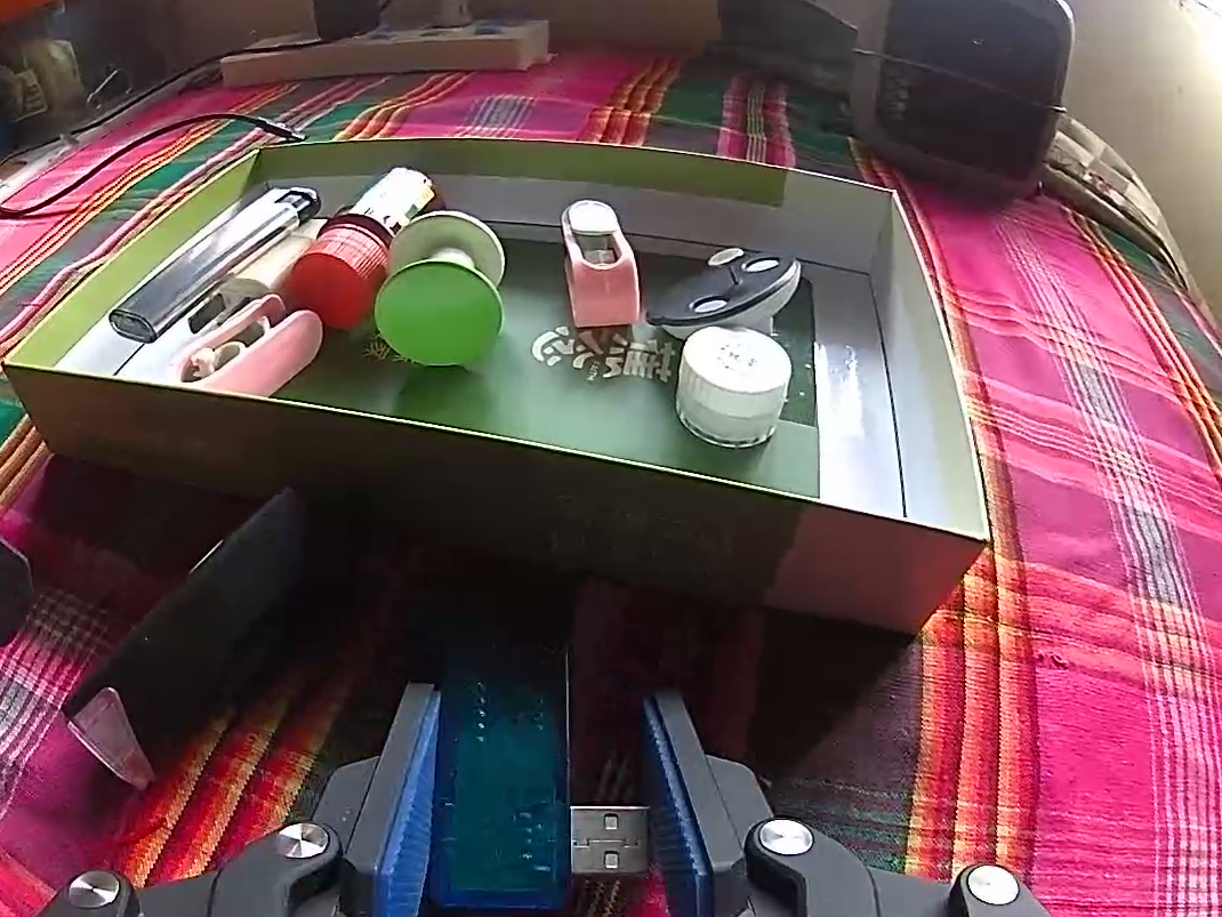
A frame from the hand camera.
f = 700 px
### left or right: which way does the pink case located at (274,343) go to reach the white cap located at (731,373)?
right

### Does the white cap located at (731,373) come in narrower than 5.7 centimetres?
Yes.

